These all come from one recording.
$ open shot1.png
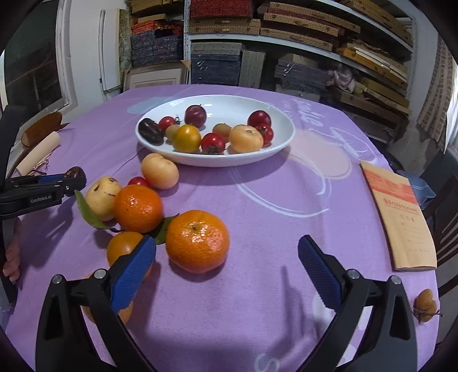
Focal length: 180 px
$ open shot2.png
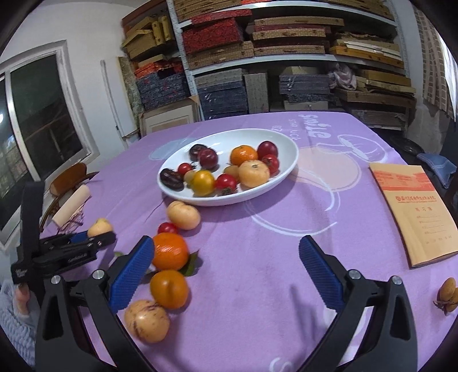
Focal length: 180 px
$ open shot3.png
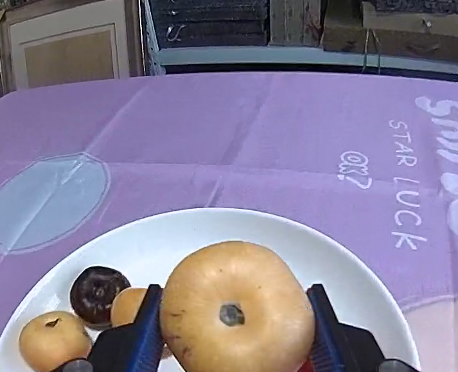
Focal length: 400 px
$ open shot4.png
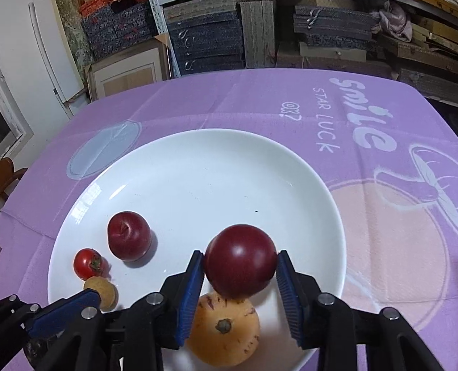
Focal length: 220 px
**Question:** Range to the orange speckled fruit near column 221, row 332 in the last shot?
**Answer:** ~10.0cm.

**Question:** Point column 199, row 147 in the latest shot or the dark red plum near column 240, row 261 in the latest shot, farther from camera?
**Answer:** Point column 199, row 147 in the latest shot.

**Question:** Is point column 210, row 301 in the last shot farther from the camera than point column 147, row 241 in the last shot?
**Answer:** No.

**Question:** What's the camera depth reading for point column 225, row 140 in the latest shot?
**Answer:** ~22.6cm.

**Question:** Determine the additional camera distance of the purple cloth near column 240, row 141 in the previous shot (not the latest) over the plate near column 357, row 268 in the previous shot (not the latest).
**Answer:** ~18.9cm.

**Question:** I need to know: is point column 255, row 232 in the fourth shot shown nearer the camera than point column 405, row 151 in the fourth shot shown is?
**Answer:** Yes.

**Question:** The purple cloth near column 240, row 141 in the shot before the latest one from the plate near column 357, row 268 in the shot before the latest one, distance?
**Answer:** ~22.3cm.

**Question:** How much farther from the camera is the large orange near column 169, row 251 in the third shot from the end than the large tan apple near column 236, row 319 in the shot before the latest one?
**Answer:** 6.3cm.

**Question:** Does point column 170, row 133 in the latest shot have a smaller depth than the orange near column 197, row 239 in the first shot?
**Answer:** No.

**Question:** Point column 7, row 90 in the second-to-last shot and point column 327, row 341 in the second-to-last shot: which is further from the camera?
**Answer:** Point column 7, row 90 in the second-to-last shot.

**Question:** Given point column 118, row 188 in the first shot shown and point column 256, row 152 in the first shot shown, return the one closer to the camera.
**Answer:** Point column 118, row 188 in the first shot shown.

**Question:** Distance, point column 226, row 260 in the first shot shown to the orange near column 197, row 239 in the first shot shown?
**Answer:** ~4.4cm.

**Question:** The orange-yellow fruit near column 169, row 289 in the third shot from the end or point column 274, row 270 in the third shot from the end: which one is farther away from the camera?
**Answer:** Point column 274, row 270 in the third shot from the end.

